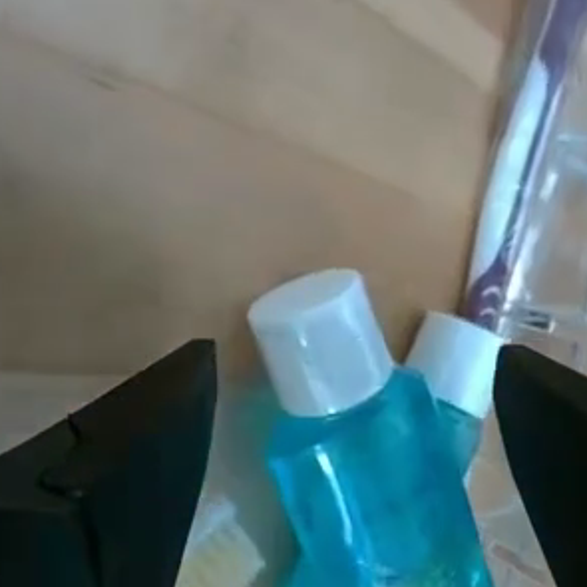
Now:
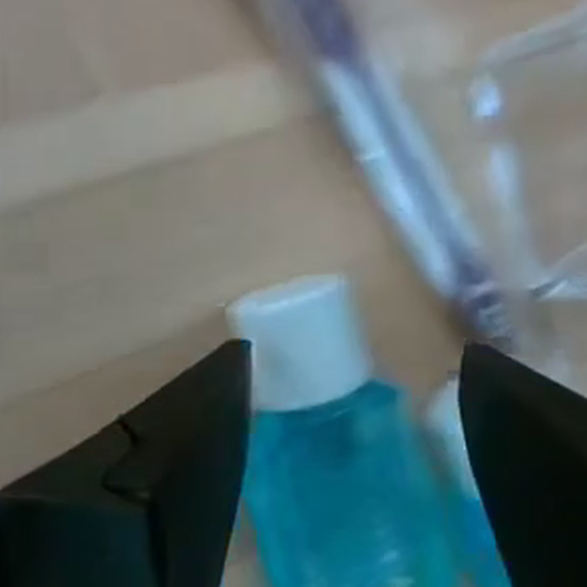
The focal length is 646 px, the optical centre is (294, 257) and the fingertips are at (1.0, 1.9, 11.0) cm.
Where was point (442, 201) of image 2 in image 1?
[518, 217]
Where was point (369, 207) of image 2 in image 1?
[479, 182]
